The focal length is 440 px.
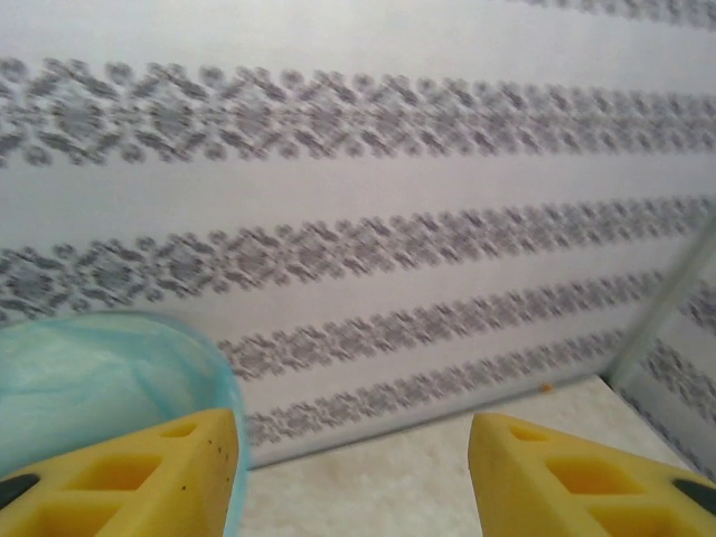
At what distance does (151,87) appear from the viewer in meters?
0.303

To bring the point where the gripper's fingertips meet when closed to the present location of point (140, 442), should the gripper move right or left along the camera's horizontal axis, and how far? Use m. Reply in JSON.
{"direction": "left", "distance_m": 0.037}

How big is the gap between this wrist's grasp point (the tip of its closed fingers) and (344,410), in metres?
0.547

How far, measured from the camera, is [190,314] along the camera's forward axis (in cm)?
42.7

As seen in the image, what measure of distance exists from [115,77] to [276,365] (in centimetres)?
33.4

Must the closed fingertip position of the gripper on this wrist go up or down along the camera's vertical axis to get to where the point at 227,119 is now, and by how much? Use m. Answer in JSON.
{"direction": "up", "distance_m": 0.151}

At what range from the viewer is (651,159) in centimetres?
54.4

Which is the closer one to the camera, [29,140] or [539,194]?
[29,140]

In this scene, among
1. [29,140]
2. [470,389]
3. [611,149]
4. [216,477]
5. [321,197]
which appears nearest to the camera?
[216,477]

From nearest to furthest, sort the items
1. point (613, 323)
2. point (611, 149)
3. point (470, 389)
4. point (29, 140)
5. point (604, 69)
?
point (29, 140) → point (604, 69) → point (611, 149) → point (470, 389) → point (613, 323)

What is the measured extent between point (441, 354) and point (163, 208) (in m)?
0.426

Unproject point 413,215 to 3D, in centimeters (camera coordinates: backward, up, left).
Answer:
(-45.9, 5.9, -6.5)

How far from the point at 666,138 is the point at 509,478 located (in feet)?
2.014

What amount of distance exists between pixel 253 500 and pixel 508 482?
0.576 meters

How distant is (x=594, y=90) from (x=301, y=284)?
0.363 metres

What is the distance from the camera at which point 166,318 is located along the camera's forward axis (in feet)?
1.343

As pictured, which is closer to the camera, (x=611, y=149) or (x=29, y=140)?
(x=29, y=140)

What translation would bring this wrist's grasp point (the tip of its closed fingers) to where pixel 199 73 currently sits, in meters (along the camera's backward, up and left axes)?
(-0.216, 0.175, 0.108)

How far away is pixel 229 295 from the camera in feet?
1.417

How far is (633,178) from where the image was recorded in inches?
21.80

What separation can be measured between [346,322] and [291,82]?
27.6 centimetres

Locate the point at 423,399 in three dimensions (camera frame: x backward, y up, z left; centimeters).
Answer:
(-68.0, -19.8, -11.3)

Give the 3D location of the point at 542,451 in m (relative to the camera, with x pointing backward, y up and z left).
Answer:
(-0.072, -0.030, -0.032)

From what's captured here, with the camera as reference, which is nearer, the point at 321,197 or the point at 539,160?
the point at 321,197

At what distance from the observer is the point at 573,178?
1.688 ft

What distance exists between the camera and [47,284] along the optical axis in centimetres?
35.6

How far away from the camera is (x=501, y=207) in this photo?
499 millimetres
